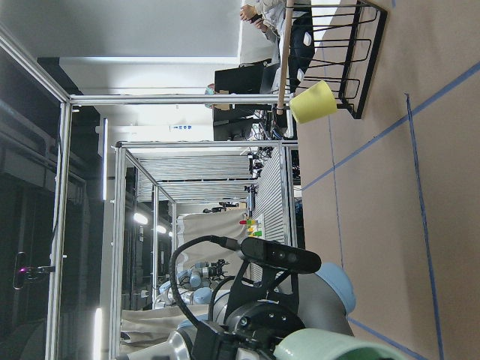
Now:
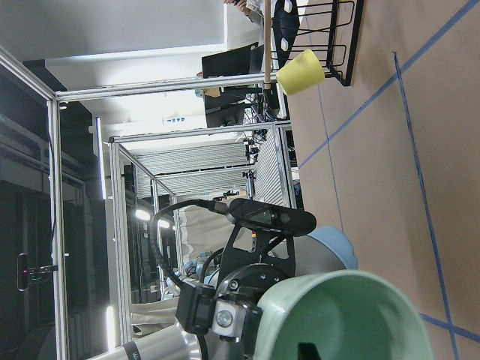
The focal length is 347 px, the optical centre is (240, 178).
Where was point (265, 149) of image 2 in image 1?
[269, 166]
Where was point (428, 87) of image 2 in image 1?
[438, 133]
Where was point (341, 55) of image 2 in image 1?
[354, 88]
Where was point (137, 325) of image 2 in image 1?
[127, 332]
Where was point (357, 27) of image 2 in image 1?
[372, 64]
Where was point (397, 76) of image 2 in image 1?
[408, 117]
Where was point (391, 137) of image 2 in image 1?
[398, 175]
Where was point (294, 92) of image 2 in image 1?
[305, 121]
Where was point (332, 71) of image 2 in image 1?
[344, 103]
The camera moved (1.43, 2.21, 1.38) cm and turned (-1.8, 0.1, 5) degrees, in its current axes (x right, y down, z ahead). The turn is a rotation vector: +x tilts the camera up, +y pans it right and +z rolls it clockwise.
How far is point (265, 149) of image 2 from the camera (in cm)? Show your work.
Match in image 1: (269, 166)
Lens distortion: small
With the camera's turn undone = (269, 166) rotated by (1.8, -0.1, -5) degrees = (267, 153)
Shift in y = 153 - 149 = 4 px, too small to triangulate
Depth ≈ 241.9 cm
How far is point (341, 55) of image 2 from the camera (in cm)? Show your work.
Match in image 1: (354, 88)
Lens distortion: small
With the camera's turn undone = (354, 88) rotated by (1.8, -0.1, -5) degrees = (346, 67)
Shift in y = 67 - 55 = 12 px
Pixels from centre = 67 - 178 = -111 px
Depth = (focal length · move down - pixels from centre · move ahead) / shift = (347 · 2.21 - (-111) · 1.38) / 12 = (766.87 - (-153.18)) / 12 = 920.05 / 12 = 76.7 cm
